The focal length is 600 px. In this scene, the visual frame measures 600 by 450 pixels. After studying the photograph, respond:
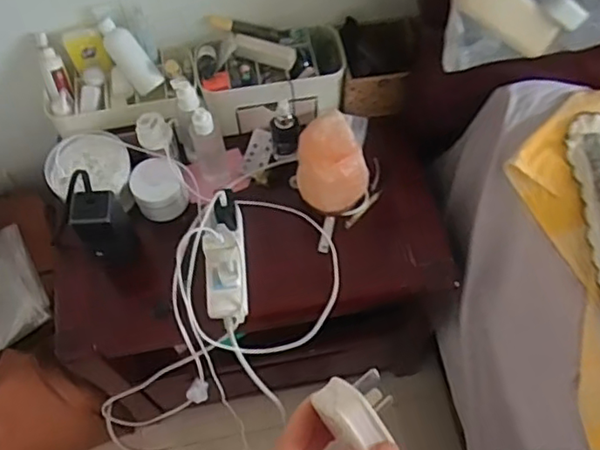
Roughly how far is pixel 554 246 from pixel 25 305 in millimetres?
862

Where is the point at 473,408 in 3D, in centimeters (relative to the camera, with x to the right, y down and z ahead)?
(28.5, 30.2, 99.2)

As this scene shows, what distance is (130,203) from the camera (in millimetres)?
906

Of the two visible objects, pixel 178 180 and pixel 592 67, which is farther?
pixel 592 67

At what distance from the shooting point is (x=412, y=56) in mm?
927

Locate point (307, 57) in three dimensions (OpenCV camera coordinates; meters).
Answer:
(0.012, -0.264, 0.948)

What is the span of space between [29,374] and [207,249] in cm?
41.2

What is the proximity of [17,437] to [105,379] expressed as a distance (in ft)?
0.640

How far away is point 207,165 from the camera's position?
0.938 meters

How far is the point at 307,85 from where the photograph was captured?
3.108 ft

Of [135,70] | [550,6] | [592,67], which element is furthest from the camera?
[592,67]

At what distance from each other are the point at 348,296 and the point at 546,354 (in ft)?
1.098

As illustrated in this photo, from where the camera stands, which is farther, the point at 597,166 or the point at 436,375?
the point at 436,375

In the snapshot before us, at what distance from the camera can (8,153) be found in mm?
1181

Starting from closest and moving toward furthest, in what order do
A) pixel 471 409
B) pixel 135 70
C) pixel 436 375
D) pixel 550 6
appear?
pixel 550 6 → pixel 135 70 → pixel 471 409 → pixel 436 375

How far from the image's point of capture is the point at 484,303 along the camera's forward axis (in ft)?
3.076

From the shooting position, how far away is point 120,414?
1.201m

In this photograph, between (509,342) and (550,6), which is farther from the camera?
(509,342)

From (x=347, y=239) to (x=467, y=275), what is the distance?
21.1 centimetres

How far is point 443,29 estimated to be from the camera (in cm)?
79.8

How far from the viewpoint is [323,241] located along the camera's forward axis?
0.914 meters

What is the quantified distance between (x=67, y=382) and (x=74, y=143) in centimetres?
41.8

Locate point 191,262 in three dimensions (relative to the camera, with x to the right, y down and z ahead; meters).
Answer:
(-0.145, 0.050, 0.805)
